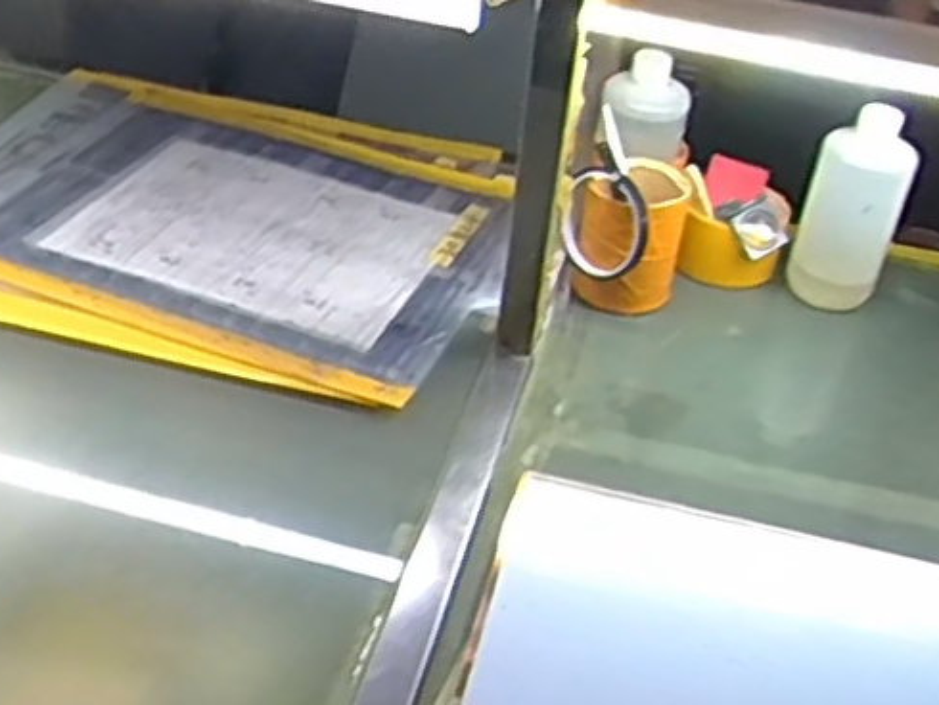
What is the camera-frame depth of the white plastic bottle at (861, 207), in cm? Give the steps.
Edge pixels: (888, 103), (816, 307)
Actual span parallel to the image plane ≈ 19.7 cm
Span in pixels = √((888 − 816)² + (307 − 103)²) = 216 px
Focal length ≈ 1150 px
Depth = focal length × actual span / span in pixels = 1150 × 19.7 / 216 = 104.9 cm
